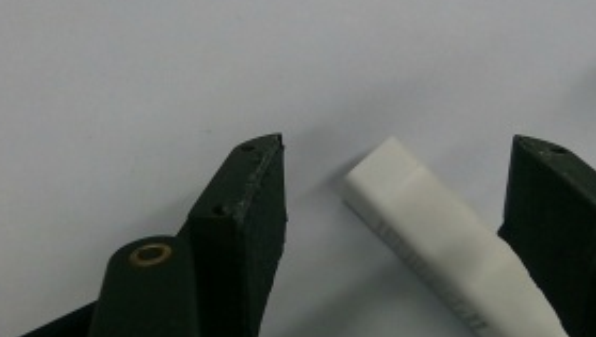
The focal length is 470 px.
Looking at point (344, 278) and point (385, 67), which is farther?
point (385, 67)

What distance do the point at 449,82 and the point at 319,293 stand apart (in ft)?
0.278

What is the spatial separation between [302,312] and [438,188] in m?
0.052

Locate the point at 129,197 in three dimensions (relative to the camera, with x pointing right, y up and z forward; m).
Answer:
(-0.050, -0.008, 0.148)

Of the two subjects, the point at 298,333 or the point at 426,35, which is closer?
the point at 298,333

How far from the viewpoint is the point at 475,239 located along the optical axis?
0.119 m

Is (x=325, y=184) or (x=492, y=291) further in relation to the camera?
(x=325, y=184)

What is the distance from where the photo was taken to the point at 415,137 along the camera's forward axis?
15.2 centimetres

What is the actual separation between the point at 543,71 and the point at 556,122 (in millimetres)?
21

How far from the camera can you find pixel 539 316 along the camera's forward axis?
111mm

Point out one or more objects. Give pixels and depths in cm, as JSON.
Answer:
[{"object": "tube", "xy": [445, 250], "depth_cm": 11.9}]

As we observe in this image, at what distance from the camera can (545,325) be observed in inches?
4.36

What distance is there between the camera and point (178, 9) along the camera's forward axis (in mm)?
172

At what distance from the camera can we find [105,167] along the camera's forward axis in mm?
151

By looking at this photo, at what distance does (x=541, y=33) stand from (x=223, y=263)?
0.510ft

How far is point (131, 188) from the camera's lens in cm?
14.9

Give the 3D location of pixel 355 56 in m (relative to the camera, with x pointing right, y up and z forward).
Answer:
(0.021, 0.040, 0.163)

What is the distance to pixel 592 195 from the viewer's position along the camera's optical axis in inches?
2.74
